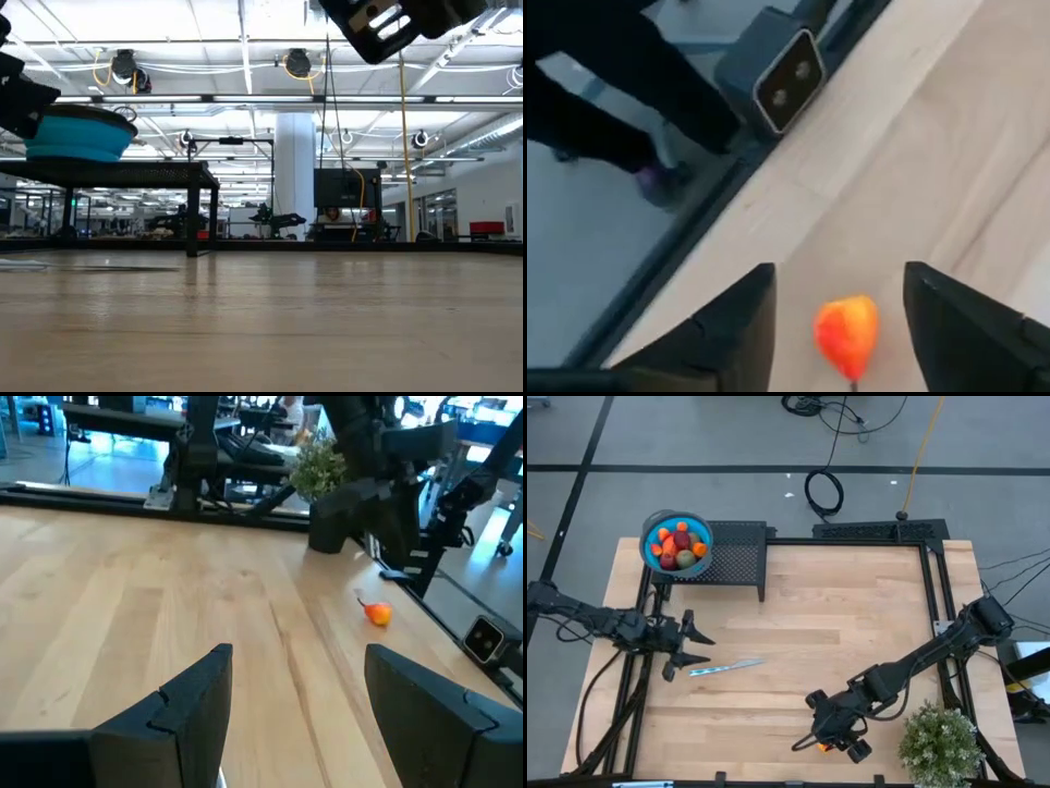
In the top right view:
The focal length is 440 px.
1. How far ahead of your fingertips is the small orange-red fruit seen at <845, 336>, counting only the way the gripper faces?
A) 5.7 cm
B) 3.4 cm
A) 5.7 cm
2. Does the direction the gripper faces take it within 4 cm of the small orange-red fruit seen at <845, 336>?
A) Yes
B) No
B) No
